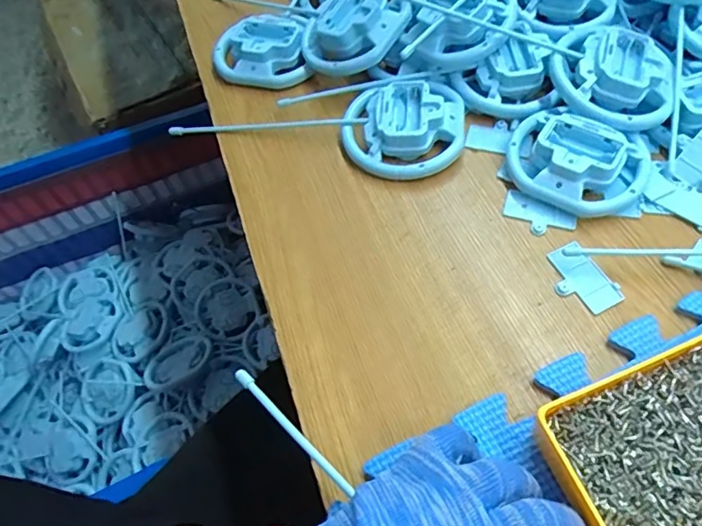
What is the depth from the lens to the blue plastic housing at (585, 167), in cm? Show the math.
Opposite edges: (511, 137), (643, 192)
Actual size parallel to the image plane ≈ 11.0 cm
Size in the image = √((643 − 511)² + (192 − 137)²) = 143 px
Focal length ≈ 520 px
Distance = focal length × actual size ÷ size in the image = 520 × 11.0 ÷ 143 = 40.0 cm
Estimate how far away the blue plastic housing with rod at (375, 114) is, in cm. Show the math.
Opposite edges: (169, 130), (464, 130)
Actual size parallel to the image plane ≈ 25.1 cm
Size in the image = 464 − 169 = 295 px
Distance = focal length × actual size ÷ size in the image = 520 × 25.1 ÷ 295 = 44.2 cm
